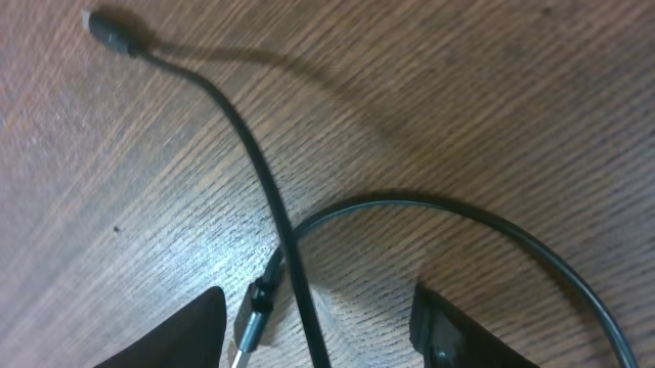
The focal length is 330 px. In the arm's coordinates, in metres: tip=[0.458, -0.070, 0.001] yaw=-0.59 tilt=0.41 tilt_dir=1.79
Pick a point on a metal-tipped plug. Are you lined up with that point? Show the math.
Metal-tipped plug: pixel (254, 311)
Going straight down, the gripper lands at: (336, 284)
Gap right in the image ≈ -0.027 m
Gap up in the image ≈ -0.012 m
Image right, in the arm's axes = (cos(yaw), sin(yaw)) = (cos(-0.59), sin(-0.59)) = (0.831, -0.556)
Image up, in the arm's axes = (-sin(yaw), cos(yaw)) = (0.556, 0.831)
Move = gap right * image right + gap up * image up = -0.027 * (0.831, -0.556) + (-0.012) * (0.556, 0.831) = (-0.029, 0.005) m
Target = tip + move = (0.458, -0.070) + (-0.029, 0.005) = (0.429, -0.065) m
Distance to move = sqrt((-0.029)^2 + 0.005^2) = 0.029 m
Lined up (within 0.02 m)? 0.029 >= 0.02, so no
